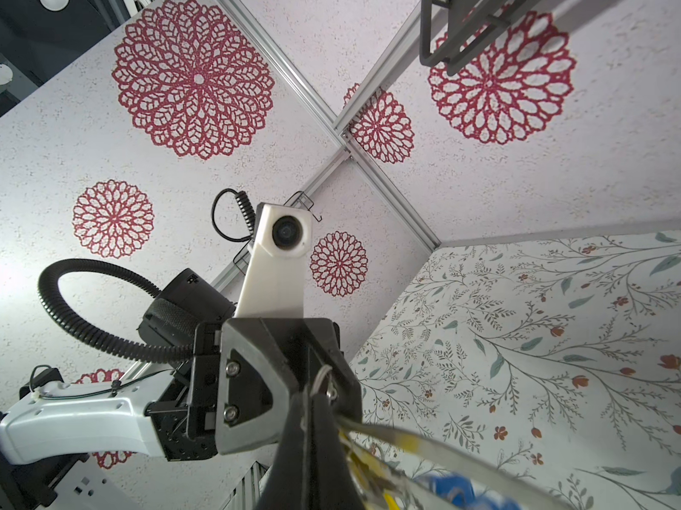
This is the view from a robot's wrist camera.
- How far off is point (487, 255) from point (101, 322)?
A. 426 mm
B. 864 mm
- B. 864 mm
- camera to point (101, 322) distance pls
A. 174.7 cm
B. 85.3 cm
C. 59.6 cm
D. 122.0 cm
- C. 59.6 cm
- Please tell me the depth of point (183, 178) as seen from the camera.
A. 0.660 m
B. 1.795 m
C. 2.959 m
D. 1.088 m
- A. 0.660 m
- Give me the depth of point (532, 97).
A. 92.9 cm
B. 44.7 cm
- B. 44.7 cm
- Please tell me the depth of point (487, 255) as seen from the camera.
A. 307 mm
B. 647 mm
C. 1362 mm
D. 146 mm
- B. 647 mm
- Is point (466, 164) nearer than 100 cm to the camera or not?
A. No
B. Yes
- B. Yes
